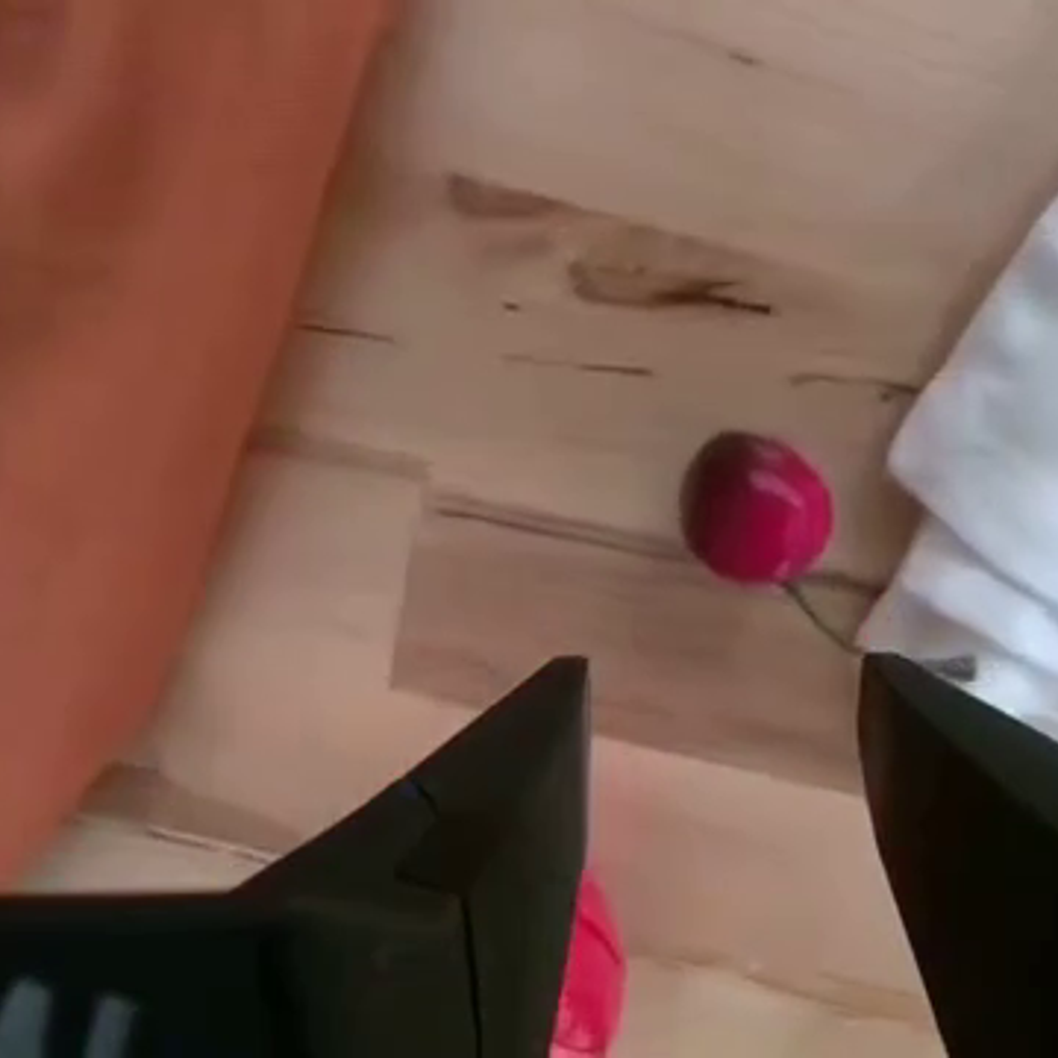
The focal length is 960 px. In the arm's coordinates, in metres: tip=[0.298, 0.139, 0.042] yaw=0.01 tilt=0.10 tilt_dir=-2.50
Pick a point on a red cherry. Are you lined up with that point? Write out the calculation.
Red cherry: at (756, 498)
Spot straight below the gripper: (740, 567)
Offset right in the image: about 0.002 m
Offset up in the image: about 0.010 m
Image right, in the arm's axes = (cos(yaw), sin(yaw)) = (cos(0.01), sin(0.01)) = (1.000, 0.010)
Image up, in the arm's axes = (-sin(yaw), cos(yaw)) = (-0.010, 1.000)
Move = offset right * image right + offset up * image up = 0.002 * (1.000, 0.010) + 0.010 * (-0.010, 1.000) = (0.002, 0.010) m
New position = tip + move = (0.298, 0.139) + (0.002, 0.010) = (0.300, 0.149) m
Distance to move = sqrt(0.002^2 + 0.010^2) = 0.010 m
Lined up (within 0.02 m)? 0.010 < 0.02, so yes
